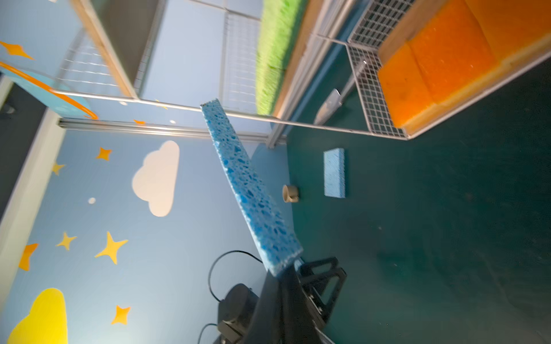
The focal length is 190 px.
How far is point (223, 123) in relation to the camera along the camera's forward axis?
0.131m

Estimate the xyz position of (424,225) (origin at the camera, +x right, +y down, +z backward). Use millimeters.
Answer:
(232, 102, -306)

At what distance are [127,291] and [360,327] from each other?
2.457 ft

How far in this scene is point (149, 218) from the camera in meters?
0.758

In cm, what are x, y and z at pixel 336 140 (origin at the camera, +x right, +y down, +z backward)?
(17.0, -4.6, -55.7)

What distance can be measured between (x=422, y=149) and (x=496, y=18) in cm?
16.8

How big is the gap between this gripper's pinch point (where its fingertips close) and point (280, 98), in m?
0.178

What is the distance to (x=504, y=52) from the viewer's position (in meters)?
0.197

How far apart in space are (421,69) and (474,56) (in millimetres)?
64

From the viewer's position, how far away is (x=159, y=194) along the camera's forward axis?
797 mm

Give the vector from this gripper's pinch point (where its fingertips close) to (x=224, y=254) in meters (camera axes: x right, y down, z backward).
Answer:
(-0.211, 0.318, -0.684)

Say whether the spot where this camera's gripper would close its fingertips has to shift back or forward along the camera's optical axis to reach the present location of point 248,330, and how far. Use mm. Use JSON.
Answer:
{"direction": "back", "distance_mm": 32}

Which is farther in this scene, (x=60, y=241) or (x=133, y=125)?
(x=133, y=125)

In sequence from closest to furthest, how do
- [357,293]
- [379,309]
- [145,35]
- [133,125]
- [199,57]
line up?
[145,35], [379,309], [357,293], [199,57], [133,125]

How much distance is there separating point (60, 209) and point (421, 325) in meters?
1.081

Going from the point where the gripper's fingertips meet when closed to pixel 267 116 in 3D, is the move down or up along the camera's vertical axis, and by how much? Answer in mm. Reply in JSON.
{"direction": "up", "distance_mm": 101}

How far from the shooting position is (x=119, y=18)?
17.2 cm

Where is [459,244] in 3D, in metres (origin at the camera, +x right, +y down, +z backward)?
(0.245, 0.111, -0.260)

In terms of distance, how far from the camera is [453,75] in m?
0.245

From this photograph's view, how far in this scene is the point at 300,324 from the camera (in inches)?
2.39

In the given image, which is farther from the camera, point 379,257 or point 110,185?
point 110,185

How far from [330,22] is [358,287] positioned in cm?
56.8

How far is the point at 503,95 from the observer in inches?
8.81

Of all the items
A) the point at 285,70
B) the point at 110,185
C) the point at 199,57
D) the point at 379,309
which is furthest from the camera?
the point at 110,185

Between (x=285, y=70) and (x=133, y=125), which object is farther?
(x=133, y=125)

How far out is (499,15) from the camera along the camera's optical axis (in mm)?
202

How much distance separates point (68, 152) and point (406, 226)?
3.723 ft
